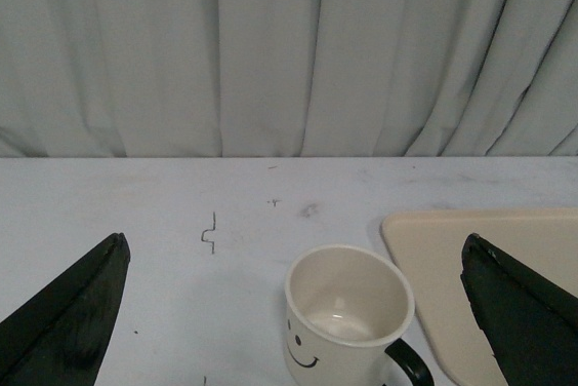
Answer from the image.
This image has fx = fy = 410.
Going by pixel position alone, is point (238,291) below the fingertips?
Yes.
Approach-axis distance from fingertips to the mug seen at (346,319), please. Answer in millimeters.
In the pointing direction, the distance still to close between the jaws and the mug seen at (346,319) is 173 millimeters.
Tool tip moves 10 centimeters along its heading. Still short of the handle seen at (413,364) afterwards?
no
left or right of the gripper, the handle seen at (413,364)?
Horizontally, the handle seen at (413,364) is offset from the gripper to the right.
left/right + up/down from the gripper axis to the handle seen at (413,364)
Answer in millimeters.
To line the gripper up with the handle seen at (413,364) in its own frame, it should move 97 millimeters to the right and 181 millimeters down.
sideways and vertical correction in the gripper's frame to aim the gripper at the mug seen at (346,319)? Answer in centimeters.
The in-plane displacement from the gripper axis to the mug seen at (346,319) amounts to 8.2 centimeters to the right and 25.7 centimeters down.
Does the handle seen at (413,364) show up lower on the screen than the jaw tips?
Yes.
